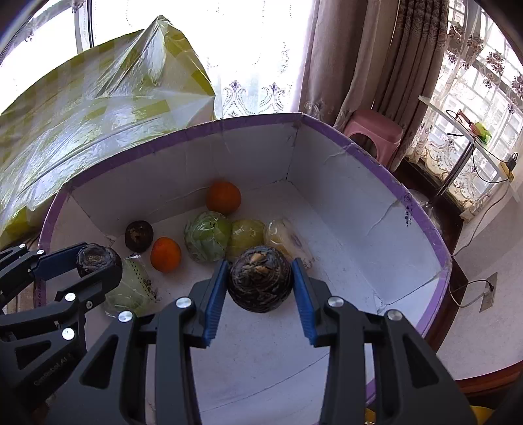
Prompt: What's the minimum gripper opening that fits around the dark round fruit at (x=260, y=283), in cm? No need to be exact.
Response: Close to 4 cm.

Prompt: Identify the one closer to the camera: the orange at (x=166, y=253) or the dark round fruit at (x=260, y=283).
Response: The dark round fruit is closest.

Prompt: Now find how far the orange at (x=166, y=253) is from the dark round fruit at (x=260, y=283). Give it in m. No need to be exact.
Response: Somewhere around 0.13 m.

